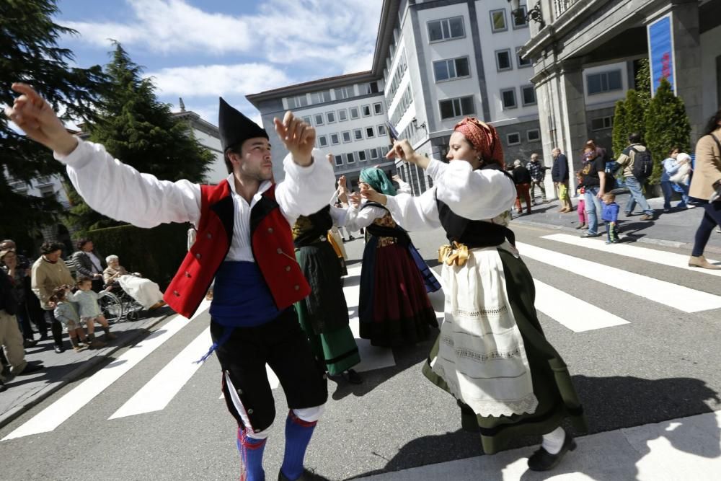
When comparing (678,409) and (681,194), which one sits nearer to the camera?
(678,409)

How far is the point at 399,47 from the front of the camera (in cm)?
3256

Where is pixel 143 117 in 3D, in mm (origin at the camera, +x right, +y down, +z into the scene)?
(-11097, -6257, 20172)

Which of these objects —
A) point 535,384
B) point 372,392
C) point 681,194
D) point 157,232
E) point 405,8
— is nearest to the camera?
point 535,384

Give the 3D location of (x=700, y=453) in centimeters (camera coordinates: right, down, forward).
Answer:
(174, 109, 203)

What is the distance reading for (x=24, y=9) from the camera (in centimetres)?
1162

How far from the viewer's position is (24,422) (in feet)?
13.5

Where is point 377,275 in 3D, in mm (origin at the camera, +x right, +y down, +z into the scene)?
(173, 352, 4023)

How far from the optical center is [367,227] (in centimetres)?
414

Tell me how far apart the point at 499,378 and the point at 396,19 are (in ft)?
116

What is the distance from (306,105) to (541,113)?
39145mm

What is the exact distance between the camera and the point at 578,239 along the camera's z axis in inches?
314

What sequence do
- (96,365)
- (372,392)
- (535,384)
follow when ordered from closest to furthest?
(535,384)
(372,392)
(96,365)

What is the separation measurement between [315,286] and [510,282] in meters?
1.82

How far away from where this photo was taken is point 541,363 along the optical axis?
2039mm

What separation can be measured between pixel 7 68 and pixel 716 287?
16363 millimetres

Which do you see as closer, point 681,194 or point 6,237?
point 681,194

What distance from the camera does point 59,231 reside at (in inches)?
1346

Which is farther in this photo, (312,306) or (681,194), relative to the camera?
(681,194)

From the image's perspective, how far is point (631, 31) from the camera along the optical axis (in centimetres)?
1222

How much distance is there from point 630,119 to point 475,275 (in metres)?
12.0

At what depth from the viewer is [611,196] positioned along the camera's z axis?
23.4 ft

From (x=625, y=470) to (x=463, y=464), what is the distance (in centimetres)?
80
